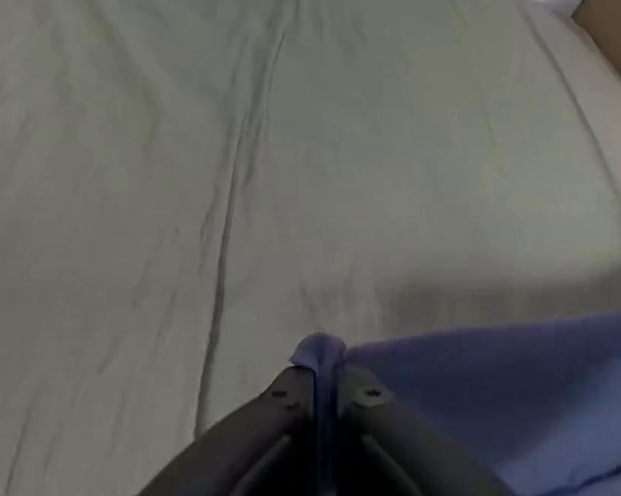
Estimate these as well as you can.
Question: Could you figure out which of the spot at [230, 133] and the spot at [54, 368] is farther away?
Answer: spot at [230, 133]

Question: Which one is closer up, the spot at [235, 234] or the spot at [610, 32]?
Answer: spot at [235, 234]

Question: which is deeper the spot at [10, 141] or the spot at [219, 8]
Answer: spot at [219, 8]

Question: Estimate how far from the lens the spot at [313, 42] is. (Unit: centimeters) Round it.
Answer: 48

